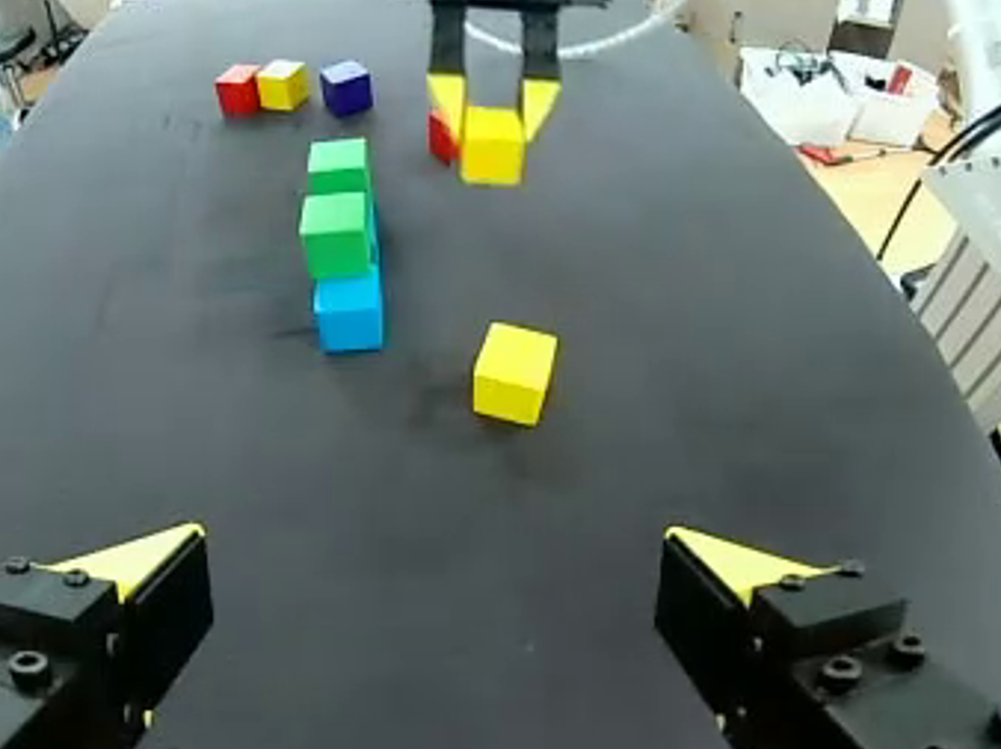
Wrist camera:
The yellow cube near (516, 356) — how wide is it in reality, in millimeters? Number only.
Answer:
33
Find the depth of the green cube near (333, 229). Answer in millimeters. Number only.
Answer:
285
